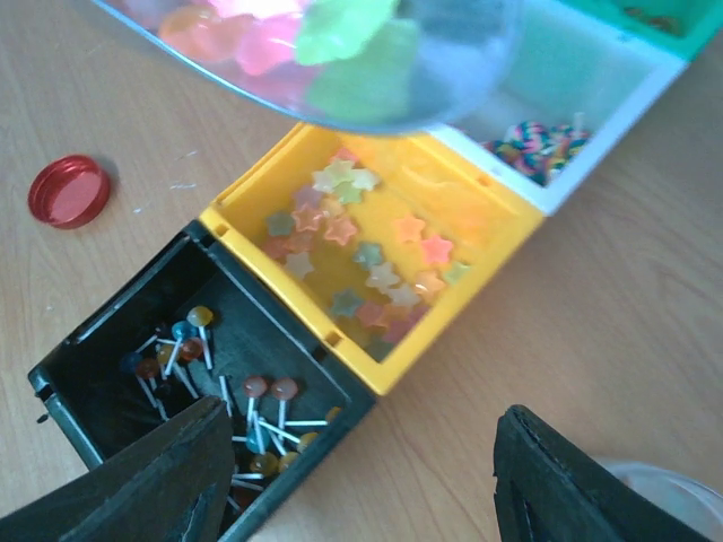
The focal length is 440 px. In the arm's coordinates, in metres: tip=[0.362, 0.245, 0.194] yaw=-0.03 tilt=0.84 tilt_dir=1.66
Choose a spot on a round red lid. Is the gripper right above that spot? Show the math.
Round red lid: at (69, 192)
Going straight down, the gripper lands at: (408, 441)
Gap right in the image ≈ -0.278 m
Gap up in the image ≈ 0.189 m
Image right, in the arm's axes = (cos(yaw), sin(yaw)) = (cos(-0.03), sin(-0.03)) = (1.000, -0.030)
Image up, in the arm's axes = (-sin(yaw), cos(yaw)) = (0.030, 1.000)
Move = gap right × image right + gap up × image up = -0.278 × (1.000, -0.030) + 0.189 × (0.030, 1.000) = (-0.272, 0.197) m
Target = tip + move = (0.362, 0.245) + (-0.272, 0.197) = (0.090, 0.442) m
Length of the move = √((-0.272)² + 0.197²) = 0.336 m
Lined up (within 0.02 m)? 0.336 ≥ 0.02, so no
